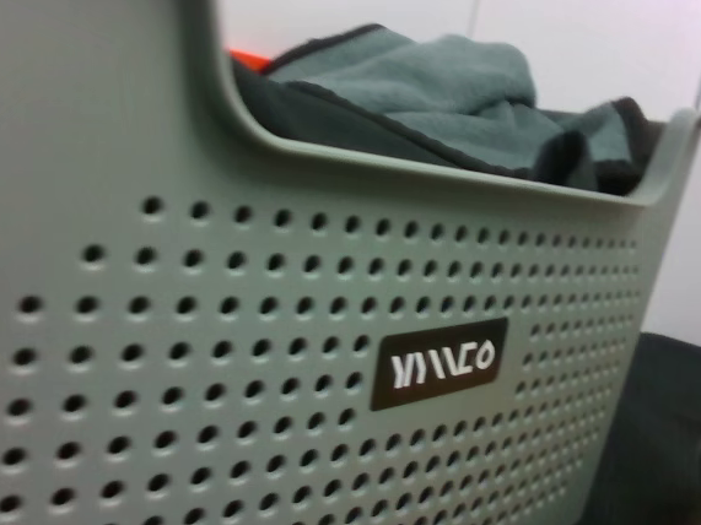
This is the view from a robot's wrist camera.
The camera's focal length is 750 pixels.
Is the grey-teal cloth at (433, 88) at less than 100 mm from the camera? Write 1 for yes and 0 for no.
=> 0
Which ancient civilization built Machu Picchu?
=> Machu Picchu was built by the Inca.
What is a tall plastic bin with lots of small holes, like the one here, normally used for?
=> Holding laundry
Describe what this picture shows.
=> A grey-green plastic basket with rows of small holes and a dark label is seen up close, with grey and black fabric piled inside it.
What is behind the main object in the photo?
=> There is a plain white wall or panel behind it.
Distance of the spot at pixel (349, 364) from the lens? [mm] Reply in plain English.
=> About 191 mm.
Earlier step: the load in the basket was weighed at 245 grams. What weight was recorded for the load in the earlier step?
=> The recorded weight was 245 grams.
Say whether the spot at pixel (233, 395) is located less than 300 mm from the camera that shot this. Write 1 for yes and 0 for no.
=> 1
